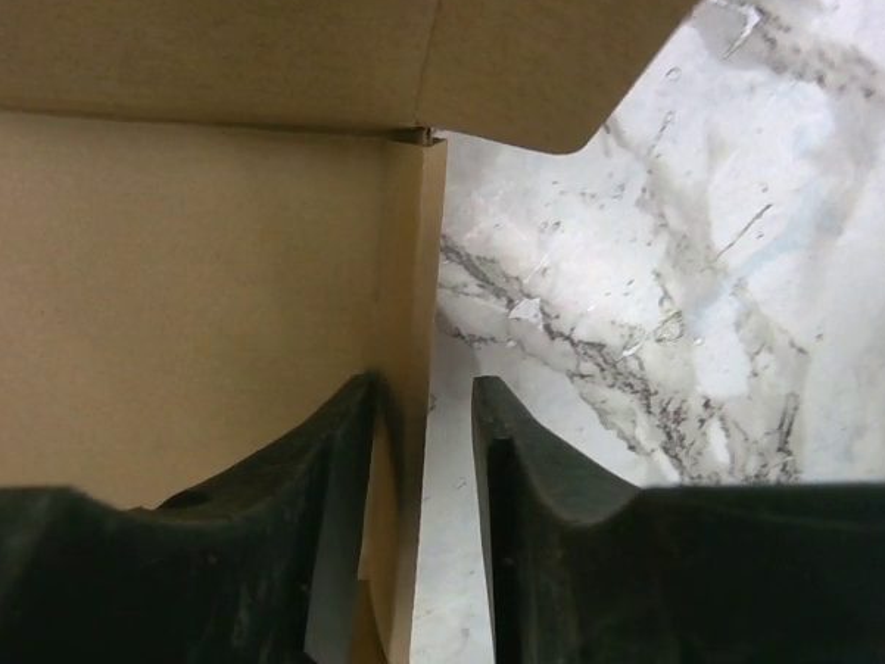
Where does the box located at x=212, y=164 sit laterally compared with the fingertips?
About 4.5 cm to the left.
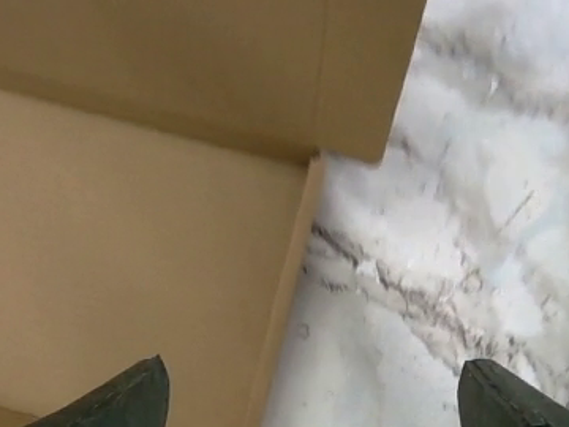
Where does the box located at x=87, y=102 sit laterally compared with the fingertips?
About 9.2 cm to the left.
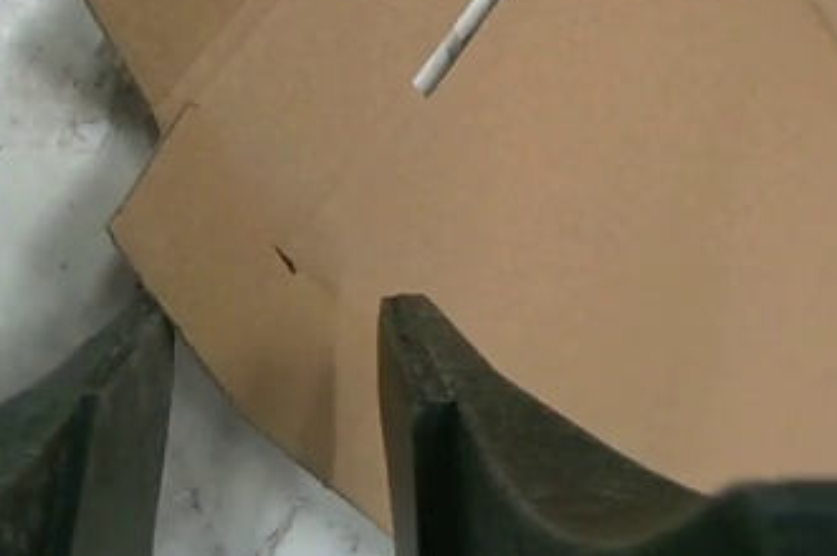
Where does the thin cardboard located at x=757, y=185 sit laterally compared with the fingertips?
About 10.7 cm to the right.
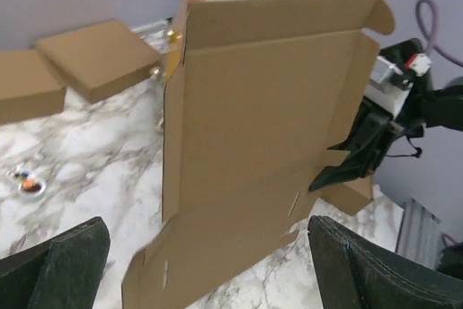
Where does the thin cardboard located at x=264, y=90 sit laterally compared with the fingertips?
About 3.8 cm to the right.
